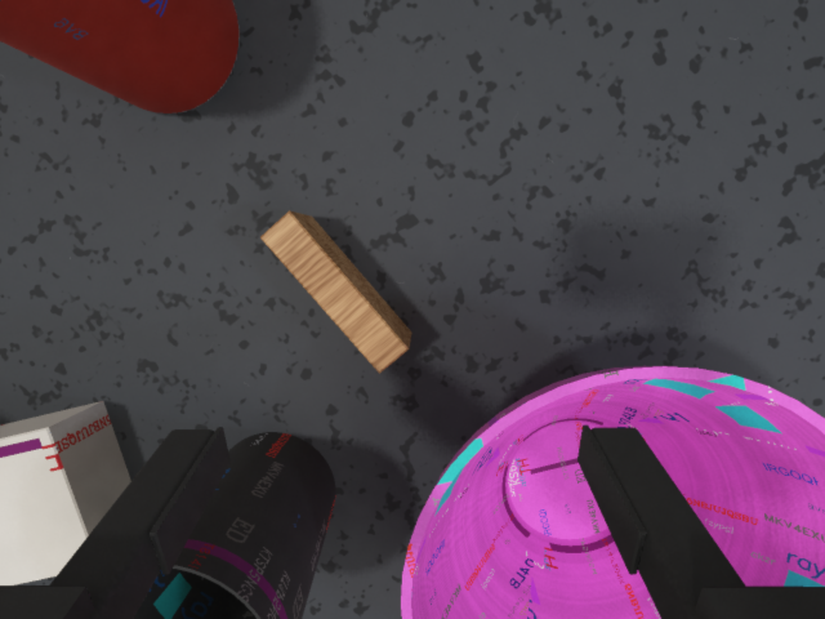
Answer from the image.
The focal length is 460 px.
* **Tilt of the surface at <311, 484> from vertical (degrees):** 2
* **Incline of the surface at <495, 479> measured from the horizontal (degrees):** 52
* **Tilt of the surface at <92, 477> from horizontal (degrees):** 90
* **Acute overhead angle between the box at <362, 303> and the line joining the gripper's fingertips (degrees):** 50
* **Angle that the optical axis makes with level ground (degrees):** 82
